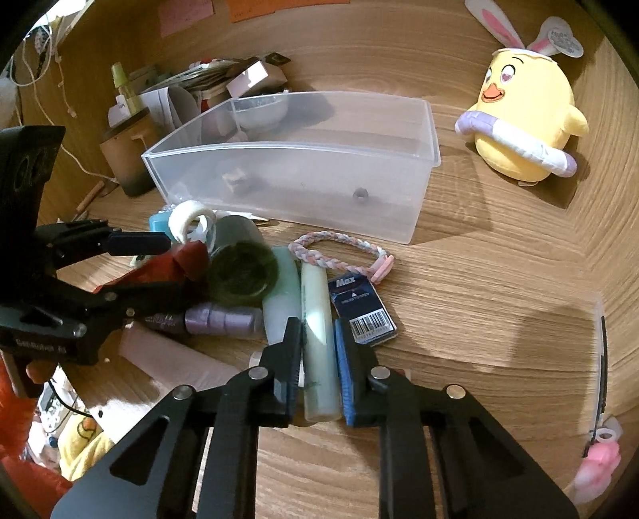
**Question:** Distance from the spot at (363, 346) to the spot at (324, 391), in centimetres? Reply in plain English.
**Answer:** The distance separating the spot at (324, 391) and the spot at (363, 346) is roughly 2.5 cm.

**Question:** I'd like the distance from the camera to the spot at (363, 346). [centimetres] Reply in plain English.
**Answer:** The spot at (363, 346) lies at roughly 9.6 cm from the camera.

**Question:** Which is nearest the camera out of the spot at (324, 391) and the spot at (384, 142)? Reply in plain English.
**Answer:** Between the spot at (384, 142) and the spot at (324, 391), the nearer to the camera turns out to be the spot at (324, 391).

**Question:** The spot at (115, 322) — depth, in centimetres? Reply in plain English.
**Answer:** In this image, the depth of the spot at (115, 322) is roughly 9.2 cm.

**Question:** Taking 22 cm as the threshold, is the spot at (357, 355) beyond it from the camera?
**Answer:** No

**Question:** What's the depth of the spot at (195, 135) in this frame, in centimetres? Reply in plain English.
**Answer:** From where the picture was taken, the spot at (195, 135) is about 23.5 cm away.

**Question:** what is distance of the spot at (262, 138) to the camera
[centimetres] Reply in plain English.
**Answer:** The camera is separated from the spot at (262, 138) by 30.9 cm.

